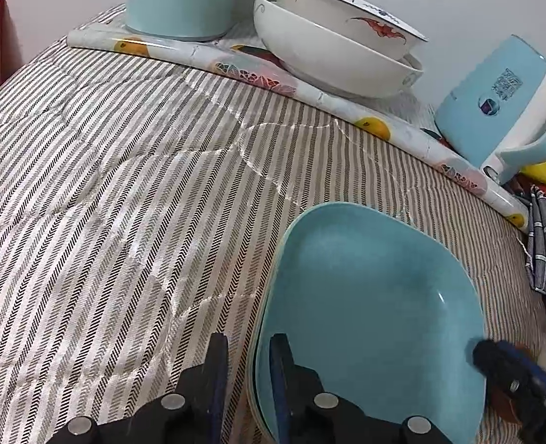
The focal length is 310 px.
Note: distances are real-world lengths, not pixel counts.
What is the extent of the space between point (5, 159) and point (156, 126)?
0.118 m

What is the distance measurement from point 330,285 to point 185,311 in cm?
8.0

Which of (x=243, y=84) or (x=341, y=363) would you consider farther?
(x=243, y=84)

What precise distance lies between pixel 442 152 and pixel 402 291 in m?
0.187

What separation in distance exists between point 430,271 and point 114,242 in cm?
19.3

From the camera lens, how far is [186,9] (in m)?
0.254

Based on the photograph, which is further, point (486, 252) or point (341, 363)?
point (486, 252)

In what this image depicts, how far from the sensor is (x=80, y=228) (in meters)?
0.149

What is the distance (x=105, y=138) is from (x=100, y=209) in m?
0.061

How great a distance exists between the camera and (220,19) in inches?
11.49

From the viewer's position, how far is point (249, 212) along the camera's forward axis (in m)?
0.192

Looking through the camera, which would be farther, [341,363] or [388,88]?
[388,88]

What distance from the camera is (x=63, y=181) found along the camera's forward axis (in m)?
0.160

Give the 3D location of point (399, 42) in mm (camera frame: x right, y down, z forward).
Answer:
(120, -172, 235)

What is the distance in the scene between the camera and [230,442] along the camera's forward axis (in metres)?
0.117

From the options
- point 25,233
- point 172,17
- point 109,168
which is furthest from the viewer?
point 172,17

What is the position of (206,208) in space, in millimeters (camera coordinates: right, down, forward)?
(-41, -8, 184)

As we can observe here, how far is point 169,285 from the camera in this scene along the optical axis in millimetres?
151

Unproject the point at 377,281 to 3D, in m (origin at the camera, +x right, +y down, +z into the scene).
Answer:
(0.064, 0.035, 0.177)

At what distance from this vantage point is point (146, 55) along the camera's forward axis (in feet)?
0.818

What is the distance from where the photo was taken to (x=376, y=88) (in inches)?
10.33

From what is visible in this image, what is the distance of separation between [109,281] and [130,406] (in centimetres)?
6.5

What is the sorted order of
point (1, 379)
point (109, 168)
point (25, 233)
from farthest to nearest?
point (109, 168), point (25, 233), point (1, 379)
